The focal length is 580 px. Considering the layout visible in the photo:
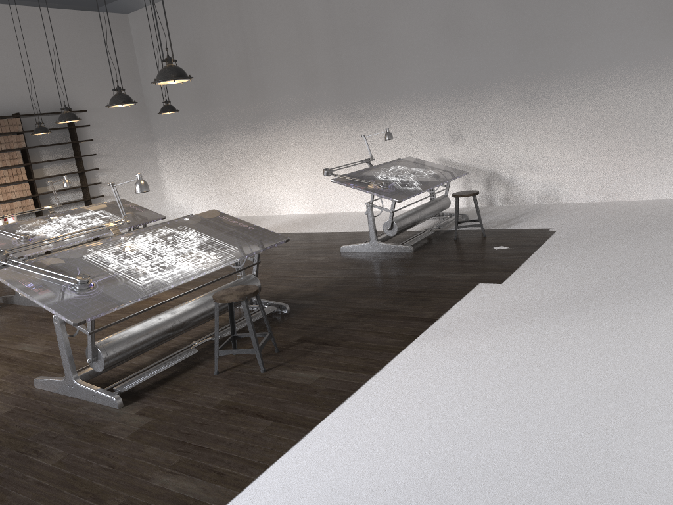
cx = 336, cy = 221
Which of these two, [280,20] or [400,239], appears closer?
[400,239]

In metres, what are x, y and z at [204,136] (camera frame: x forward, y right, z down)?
(11.58, -2.62, -1.70)

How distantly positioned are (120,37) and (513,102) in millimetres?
8094

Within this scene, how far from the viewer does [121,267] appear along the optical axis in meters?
4.13

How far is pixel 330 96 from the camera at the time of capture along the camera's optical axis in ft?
32.0

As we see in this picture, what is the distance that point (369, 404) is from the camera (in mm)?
3223

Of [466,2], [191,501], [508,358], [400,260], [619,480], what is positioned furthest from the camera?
[466,2]

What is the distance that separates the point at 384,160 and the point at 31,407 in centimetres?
666

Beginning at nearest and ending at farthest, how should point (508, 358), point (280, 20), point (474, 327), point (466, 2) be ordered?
point (508, 358)
point (474, 327)
point (466, 2)
point (280, 20)

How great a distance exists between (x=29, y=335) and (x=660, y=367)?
523 cm

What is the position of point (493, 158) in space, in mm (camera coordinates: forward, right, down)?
(8469, 2281, -930)

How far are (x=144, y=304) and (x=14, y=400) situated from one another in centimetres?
205

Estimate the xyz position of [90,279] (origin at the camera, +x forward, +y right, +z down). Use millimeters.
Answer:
(3842, -1625, 376)

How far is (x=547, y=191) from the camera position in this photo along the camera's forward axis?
8.15 m

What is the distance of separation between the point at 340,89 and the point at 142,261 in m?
6.08

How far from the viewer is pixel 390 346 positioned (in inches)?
157

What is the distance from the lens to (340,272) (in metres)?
6.12

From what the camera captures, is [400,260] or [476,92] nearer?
[400,260]

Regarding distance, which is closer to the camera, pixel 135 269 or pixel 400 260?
pixel 135 269

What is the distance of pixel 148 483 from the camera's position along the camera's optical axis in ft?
9.09

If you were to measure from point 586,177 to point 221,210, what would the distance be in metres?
6.93

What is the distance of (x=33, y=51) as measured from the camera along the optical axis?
34.0 feet

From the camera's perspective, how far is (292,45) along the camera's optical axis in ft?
32.7
